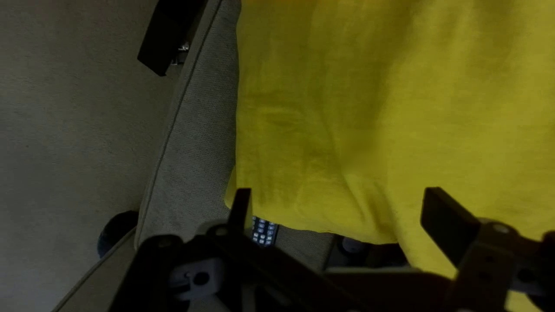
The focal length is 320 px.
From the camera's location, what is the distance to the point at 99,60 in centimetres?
93.1

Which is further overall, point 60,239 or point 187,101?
point 60,239

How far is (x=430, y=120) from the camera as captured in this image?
0.20 meters

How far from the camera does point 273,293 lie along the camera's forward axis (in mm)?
83

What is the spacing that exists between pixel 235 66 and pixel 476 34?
28.6 centimetres

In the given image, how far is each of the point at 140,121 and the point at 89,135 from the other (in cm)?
19.6

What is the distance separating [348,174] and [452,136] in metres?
0.08

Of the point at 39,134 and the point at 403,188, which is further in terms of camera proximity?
the point at 39,134

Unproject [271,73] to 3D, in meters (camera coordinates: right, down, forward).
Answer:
(-0.009, -0.077, 0.288)

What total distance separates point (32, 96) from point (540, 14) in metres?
1.26

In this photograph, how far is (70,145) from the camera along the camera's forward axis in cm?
104.5

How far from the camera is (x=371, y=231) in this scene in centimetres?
29.2

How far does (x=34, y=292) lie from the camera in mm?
1316

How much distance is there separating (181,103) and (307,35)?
0.863 feet

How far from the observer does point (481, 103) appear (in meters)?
0.20

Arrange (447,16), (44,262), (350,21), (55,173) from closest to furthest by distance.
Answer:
(447,16) → (350,21) → (55,173) → (44,262)

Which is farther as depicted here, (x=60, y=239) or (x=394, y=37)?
(x=60, y=239)

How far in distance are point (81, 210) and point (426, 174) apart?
1.22 metres

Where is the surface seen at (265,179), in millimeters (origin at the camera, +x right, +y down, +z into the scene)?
(-16, 22, 330)

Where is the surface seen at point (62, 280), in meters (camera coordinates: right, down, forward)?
(-0.861, 0.483, 1.258)

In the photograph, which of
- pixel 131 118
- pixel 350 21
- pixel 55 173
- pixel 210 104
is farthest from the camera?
pixel 55 173

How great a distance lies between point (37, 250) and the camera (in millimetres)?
1233

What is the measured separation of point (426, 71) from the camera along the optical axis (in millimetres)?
195
